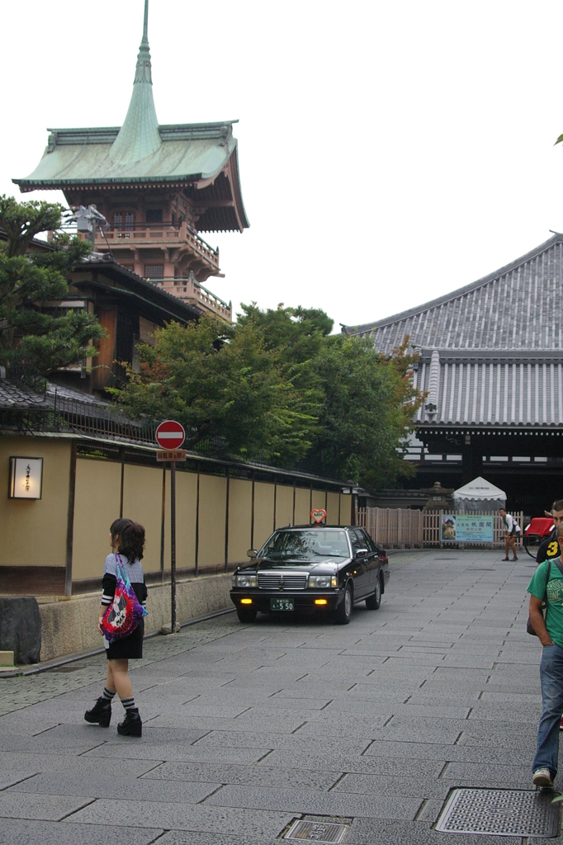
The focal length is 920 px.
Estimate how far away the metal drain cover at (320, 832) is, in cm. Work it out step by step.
Edge pixels: (286, 830), (347, 833)
Physical size ~ 34.6 cm
Size in pixels = sqrt((347 - 286)**2 + (833 - 830)**2) = 61 px
Depth = focal length * physical size / size in pixels = 920 * 34.6 / 61 = 521.8 cm
